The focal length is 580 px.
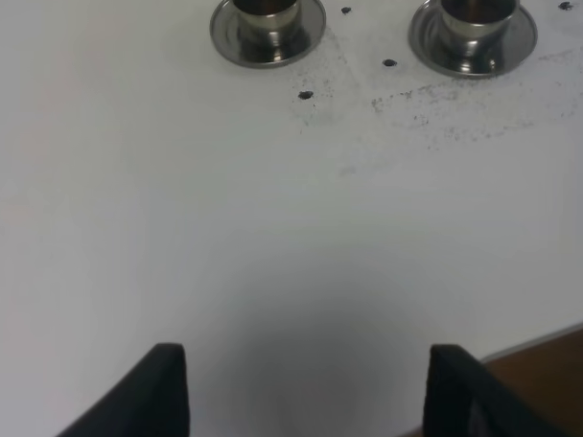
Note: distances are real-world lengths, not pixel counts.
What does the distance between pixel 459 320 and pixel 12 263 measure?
29.7 cm

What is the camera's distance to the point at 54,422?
34.2 centimetres

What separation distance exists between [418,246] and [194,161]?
0.573 feet

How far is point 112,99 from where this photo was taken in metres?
0.470

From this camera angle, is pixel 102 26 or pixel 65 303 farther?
pixel 102 26

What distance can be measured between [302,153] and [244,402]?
0.599 ft

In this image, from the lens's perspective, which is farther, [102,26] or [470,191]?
[102,26]

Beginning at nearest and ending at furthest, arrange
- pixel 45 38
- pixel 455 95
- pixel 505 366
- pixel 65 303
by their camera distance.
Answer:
pixel 505 366 → pixel 65 303 → pixel 455 95 → pixel 45 38

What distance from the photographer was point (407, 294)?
36.7 cm

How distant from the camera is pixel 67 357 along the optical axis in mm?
362

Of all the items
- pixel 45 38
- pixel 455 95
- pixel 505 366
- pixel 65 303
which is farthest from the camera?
pixel 45 38

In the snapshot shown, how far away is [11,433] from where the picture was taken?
13.40 inches

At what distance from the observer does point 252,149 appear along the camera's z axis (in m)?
0.434

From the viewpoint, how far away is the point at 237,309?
14.56 inches

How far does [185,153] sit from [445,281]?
8.23 inches

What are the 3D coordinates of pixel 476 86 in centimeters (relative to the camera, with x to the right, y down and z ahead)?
(14.1, -10.1, 44.7)

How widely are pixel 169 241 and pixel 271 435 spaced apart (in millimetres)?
146

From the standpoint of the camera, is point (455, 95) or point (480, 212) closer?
point (480, 212)

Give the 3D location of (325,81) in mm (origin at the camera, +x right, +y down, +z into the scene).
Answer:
(27, -108, 462)

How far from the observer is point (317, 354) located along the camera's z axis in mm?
352

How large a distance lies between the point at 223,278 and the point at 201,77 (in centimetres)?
18.3

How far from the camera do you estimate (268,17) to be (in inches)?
17.66

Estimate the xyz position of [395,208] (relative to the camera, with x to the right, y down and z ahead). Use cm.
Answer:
(7.2, -0.7, 39.9)
